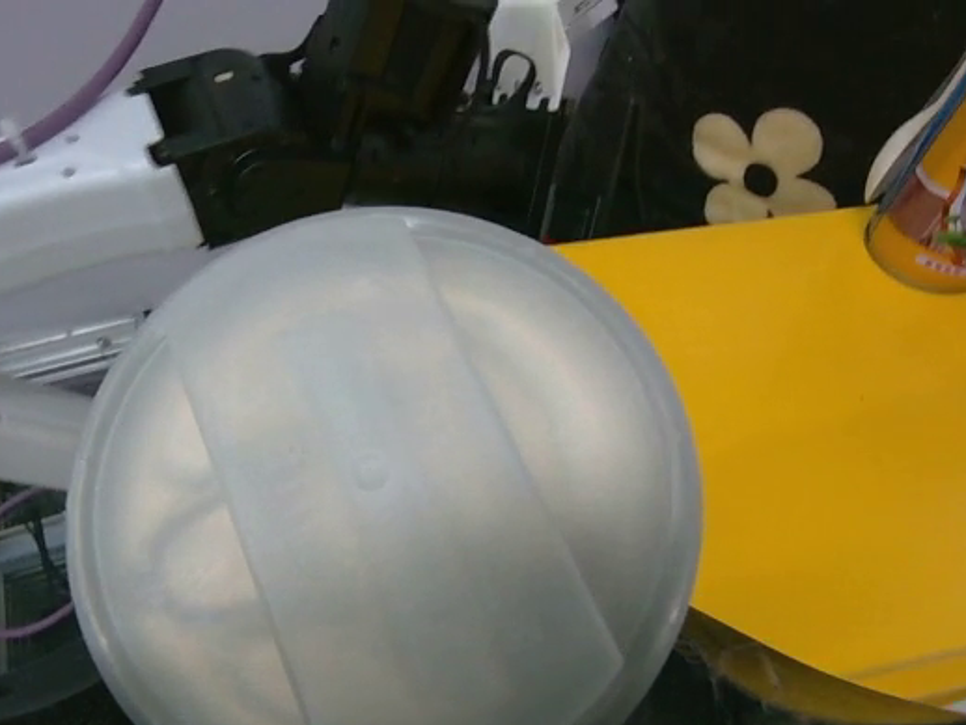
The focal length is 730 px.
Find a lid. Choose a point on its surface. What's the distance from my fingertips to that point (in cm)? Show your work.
Where the fingertips would meet: at (419, 547), depth ≈ 14.9 cm
Lid: at (385, 513), depth ≈ 7.6 cm
Ahead = object depth - fingertip depth = 7.6 - 14.9 = -7.3 cm
Right of the fingertips ≈ -0.3 cm
Down from the fingertips ≈ -1.3 cm
Straight-line distance = sqrt(ahead^2 + right^2 + down^2) = sqrt((-7.3)^2 + (-0.3)^2 + (-1.3)^2) = 7.4 cm
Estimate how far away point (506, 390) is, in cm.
8.1
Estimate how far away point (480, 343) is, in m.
0.08
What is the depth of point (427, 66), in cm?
32.9
